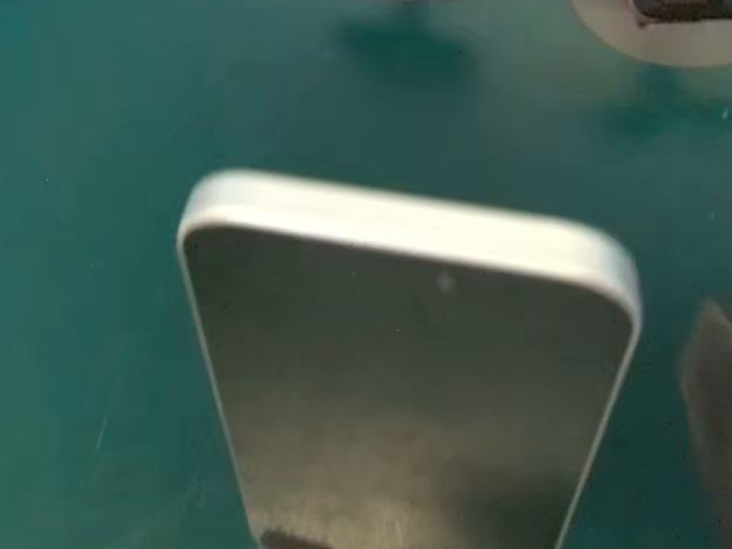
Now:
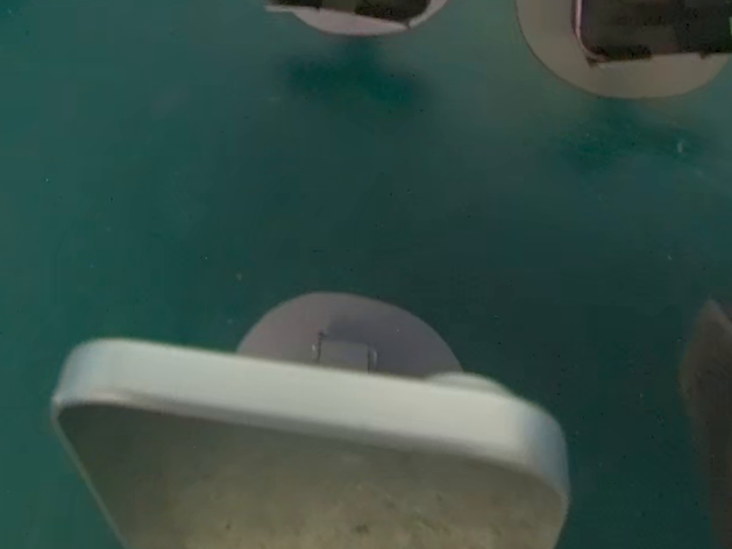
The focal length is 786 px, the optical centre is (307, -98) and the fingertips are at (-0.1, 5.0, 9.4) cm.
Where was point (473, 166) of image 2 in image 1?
[521, 129]
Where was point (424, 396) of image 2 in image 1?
[512, 232]
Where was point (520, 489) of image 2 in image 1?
[596, 321]
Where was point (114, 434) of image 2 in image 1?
[231, 261]
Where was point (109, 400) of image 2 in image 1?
[234, 222]
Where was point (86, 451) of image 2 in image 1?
[201, 285]
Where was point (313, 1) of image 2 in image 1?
out of view
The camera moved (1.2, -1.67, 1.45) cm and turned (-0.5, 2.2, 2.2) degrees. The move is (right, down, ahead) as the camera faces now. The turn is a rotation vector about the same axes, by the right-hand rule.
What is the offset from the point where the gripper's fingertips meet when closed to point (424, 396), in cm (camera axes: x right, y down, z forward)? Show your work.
Match in image 1: (512, 232)
Lens distortion: small
Corrected for the turn = (512, 232) rotated by (0.5, -2.2, -2.2) degrees = (492, 213)
Shift in y = 213 - 396 = -183 px
Pixels from centre = 213 - (-98) = 311 px
Depth = (focal length · move down - pixels from centre · move ahead) / shift = (786 · (-1.67) - 311 · 1.45) / (-183) = (-1312.62 - 450.95) / (-183) = -1763.57 / (-183) = 9.6 cm
Right of the camera ≈ 1.4 cm
Down from the camera ≈ 5.7 cm
From the fingertips = (right, down, depth) - fingertips = (1.4, 5.7, 9.6) - (-0.1, 5.0, 9.4) = (1.5, 0.7, 0.2) cm
Would closing now pinch that exact spot? yes
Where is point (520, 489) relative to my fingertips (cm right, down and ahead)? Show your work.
Match in image 1: (596, 321)
Lens distortion: small
Corrected for the turn = (596, 321) rotated by (0.5, -2.2, -2.2) degrees = (576, 296)
Shift in y = 296 - 489 = -193 px
Pixels from centre = 296 - (-98) = 394 px
Depth = (focal length · move down - pixels from centre · move ahead) / shift = (786 · (-1.67) - 394 · 1.45) / (-193) = (-1312.62 - 571.3) / (-193) = -1883.92 / (-193) = 9.8 cm
Right of the camera ≈ 2.6 cm
Down from the camera ≈ 6.8 cm
From the fingertips = (right, down, depth) - fingertips = (2.6, 6.8, 9.8) - (-0.1, 5.0, 9.4) = (2.7, 1.8, 0.4) cm
Would closing now pinch that exact spot? maybe
